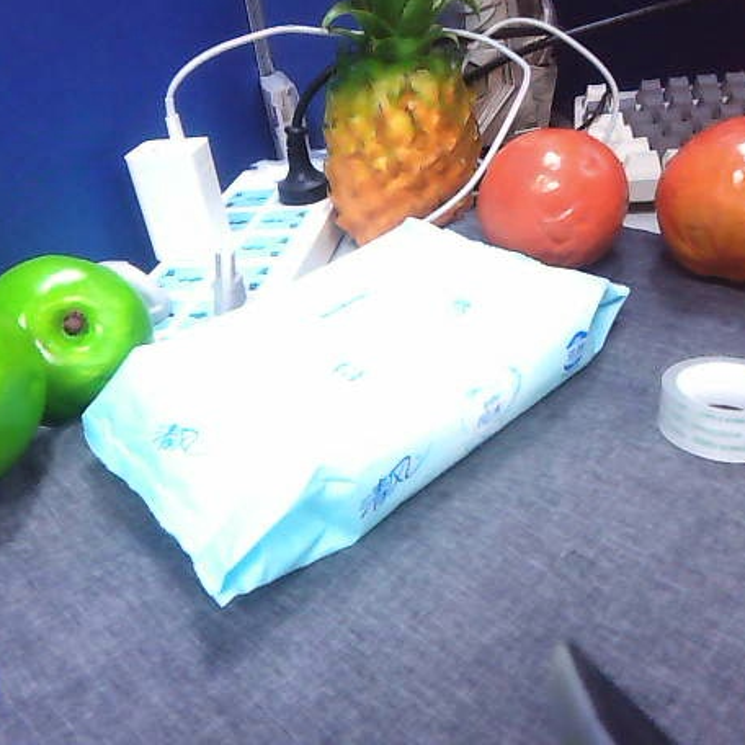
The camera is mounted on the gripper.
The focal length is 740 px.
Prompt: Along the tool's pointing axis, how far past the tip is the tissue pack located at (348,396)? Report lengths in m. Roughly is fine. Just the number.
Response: 0.16

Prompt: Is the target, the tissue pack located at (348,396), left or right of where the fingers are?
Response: right

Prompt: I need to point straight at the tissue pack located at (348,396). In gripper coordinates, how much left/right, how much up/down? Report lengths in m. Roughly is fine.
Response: right 0.01, then down 0.06

